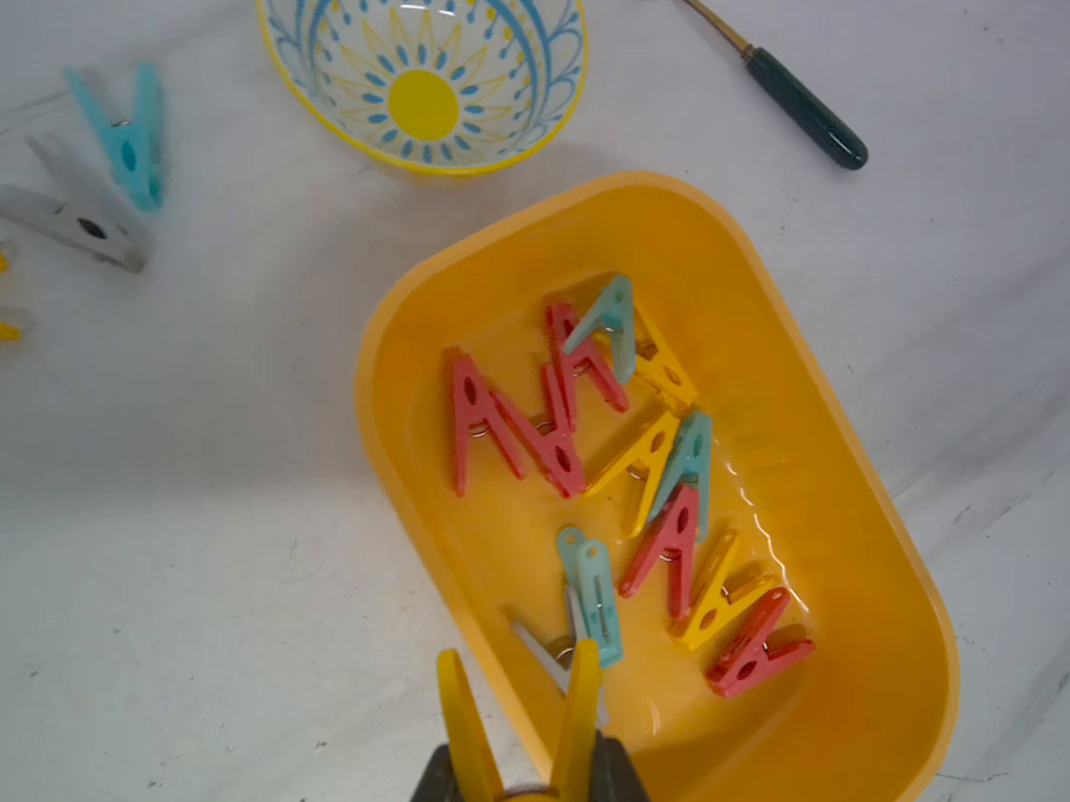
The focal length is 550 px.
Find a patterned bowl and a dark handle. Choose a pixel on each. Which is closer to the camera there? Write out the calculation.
Patterned bowl: pixel (432, 56), depth: about 25.1 cm
Dark handle: pixel (819, 120), depth: about 29.1 cm
Comparison: 25.1 < 29.1
Closer to the camera: patterned bowl
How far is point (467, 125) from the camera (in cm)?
25.2
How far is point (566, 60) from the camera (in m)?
0.23
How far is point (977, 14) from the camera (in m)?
0.34
